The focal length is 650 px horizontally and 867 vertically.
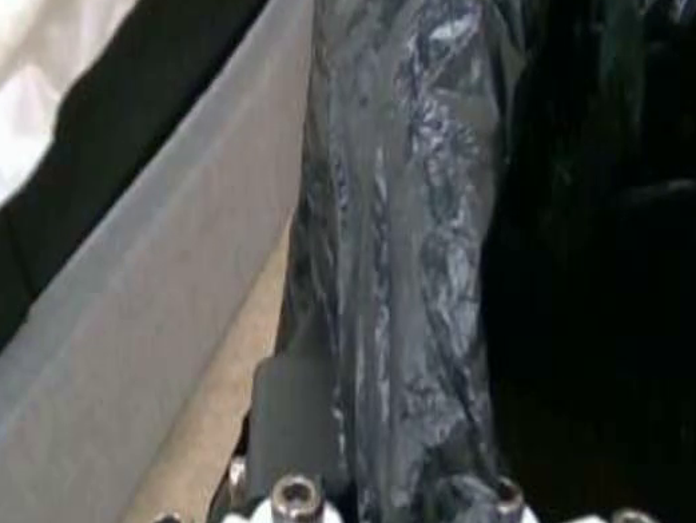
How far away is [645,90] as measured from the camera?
0.574 ft

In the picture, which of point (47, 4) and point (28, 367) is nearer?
point (47, 4)

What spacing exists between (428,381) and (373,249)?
20mm

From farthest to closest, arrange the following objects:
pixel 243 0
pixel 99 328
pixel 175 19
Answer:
pixel 243 0 > pixel 175 19 > pixel 99 328

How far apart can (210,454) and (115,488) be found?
4.34 inches

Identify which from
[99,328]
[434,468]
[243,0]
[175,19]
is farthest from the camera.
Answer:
[243,0]

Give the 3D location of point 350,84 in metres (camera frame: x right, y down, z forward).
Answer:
(0.000, -0.023, 0.120)

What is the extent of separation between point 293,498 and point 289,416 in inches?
0.55

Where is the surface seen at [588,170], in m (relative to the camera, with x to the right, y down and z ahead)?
(0.064, -0.018, 0.181)

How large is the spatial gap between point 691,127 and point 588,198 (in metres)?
0.030

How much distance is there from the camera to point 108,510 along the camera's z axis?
56.0 centimetres

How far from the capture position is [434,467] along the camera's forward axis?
3.64 inches

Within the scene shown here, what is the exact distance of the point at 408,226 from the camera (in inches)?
4.13

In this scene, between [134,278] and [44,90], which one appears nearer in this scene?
[44,90]

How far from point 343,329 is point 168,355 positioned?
0.550 meters

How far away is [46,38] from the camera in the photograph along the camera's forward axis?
14.53 inches

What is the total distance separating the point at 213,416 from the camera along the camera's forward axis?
68.1 cm

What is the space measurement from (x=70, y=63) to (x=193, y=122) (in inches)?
10.61

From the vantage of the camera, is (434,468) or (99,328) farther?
(99,328)

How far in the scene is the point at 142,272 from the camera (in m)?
0.576

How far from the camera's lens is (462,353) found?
3.83 inches

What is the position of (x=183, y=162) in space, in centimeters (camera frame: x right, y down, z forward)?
(-16.5, -7.3, 64.6)

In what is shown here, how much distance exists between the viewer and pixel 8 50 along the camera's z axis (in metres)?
0.336
